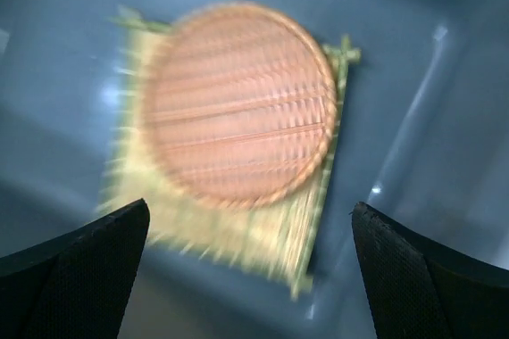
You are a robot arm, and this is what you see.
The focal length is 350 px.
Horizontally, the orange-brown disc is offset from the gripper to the left.
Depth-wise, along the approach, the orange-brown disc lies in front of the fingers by 16.3 cm.
